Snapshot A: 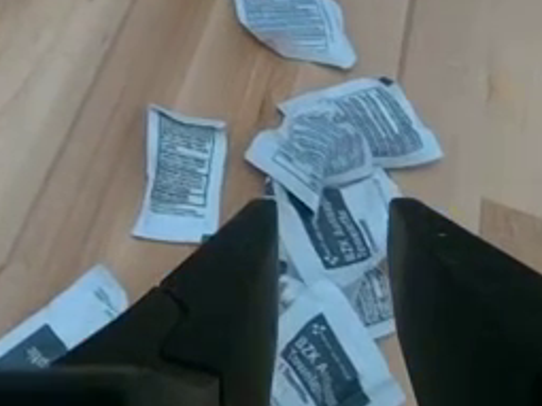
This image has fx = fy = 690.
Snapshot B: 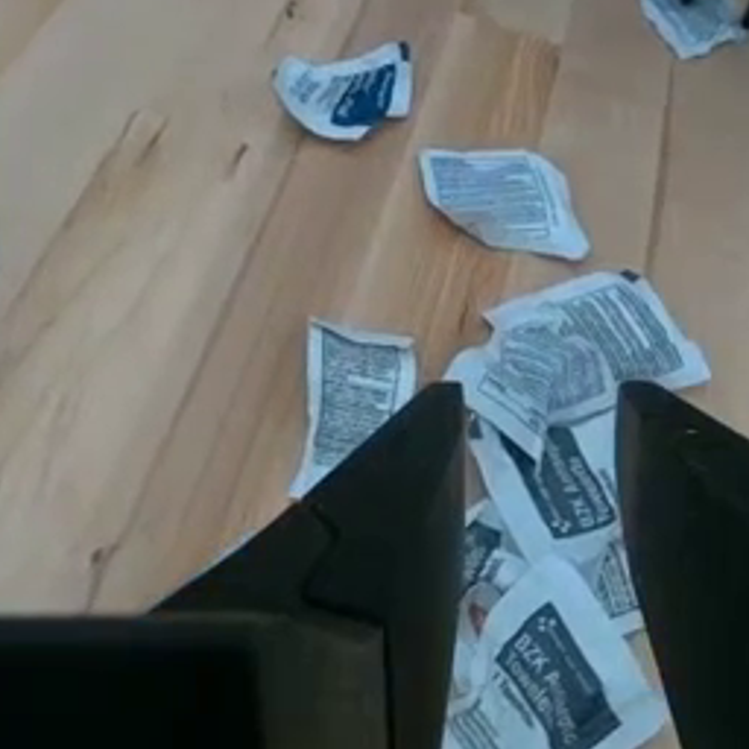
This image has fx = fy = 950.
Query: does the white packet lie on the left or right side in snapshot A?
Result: Left
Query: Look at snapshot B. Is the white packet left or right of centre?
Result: Right
